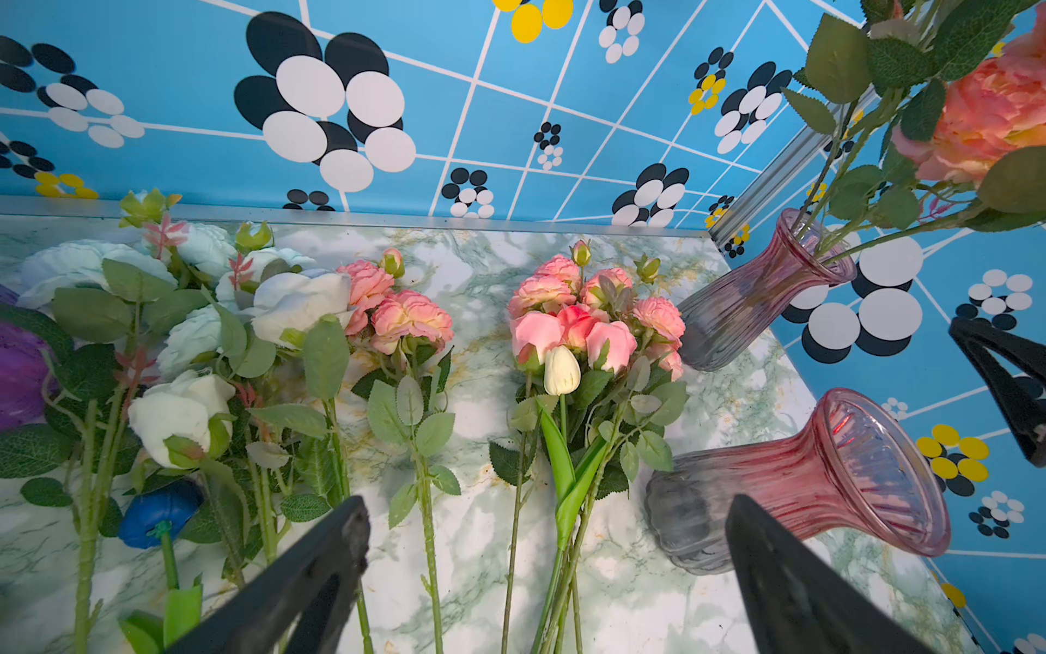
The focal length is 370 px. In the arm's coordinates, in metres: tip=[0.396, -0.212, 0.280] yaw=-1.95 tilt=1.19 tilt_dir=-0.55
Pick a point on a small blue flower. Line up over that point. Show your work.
Small blue flower: at (162, 509)
Going straight down, the gripper lands at: (407, 590)
Gap right in the picture ~ -0.164 m
Gap up in the picture ~ 0.036 m
Picture right, in the arm's axes = (cos(yaw), sin(yaw)) = (cos(-1.95), sin(-1.95)) = (-0.370, -0.929)
Picture up, in the arm's axes = (-sin(yaw), cos(yaw)) = (0.929, -0.370)
Move = gap right * picture right + gap up * picture up = -0.164 * (-0.370, -0.929) + 0.036 * (0.929, -0.370) = (0.094, 0.139) m
Target = tip + move = (0.396, -0.212) + (0.094, 0.139) = (0.490, -0.073) m
Distance to move = sqrt(0.094**2 + 0.139**2) = 0.168 m
Lined up to begin with (within 0.02 m)? 0.168 >= 0.02, so no
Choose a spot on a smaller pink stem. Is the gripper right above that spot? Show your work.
Smaller pink stem: at (397, 312)
Going straight down, the gripper lands at: (407, 590)
Gap right in the picture ~ -0.060 m
Gap up in the picture ~ 0.194 m
Picture right, in the arm's axes = (cos(yaw), sin(yaw)) = (cos(-1.95), sin(-1.95)) = (-0.370, -0.929)
Picture up, in the arm's axes = (-sin(yaw), cos(yaw)) = (0.929, -0.370)
Move = gap right * picture right + gap up * picture up = -0.060 * (-0.370, -0.929) + 0.194 * (0.929, -0.370) = (0.202, -0.016) m
Target = tip + move = (0.396, -0.212) + (0.202, -0.016) = (0.598, -0.228) m
Distance to move = sqrt(0.202**2 + (-0.016)**2) = 0.203 m
Lined up (within 0.02 m)? 0.203 >= 0.02, so no
